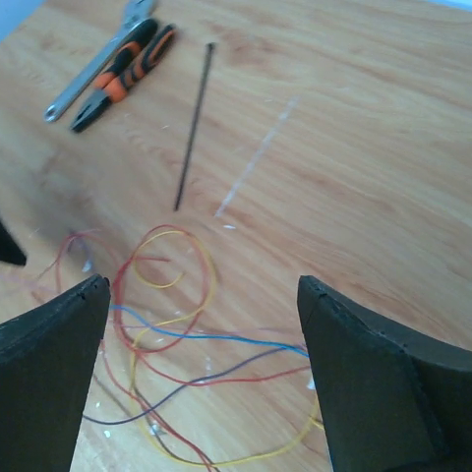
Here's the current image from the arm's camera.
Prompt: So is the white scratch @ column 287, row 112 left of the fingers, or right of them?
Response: right

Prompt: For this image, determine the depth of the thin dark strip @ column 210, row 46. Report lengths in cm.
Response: 50.3 centimeters

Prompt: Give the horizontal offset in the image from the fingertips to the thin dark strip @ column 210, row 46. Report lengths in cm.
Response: right by 1.4 centimeters

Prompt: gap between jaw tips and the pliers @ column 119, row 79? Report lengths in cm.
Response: 42.7 centimeters

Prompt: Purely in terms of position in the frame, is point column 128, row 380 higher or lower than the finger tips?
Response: lower

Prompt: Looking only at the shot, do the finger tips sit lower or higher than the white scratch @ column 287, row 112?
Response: lower

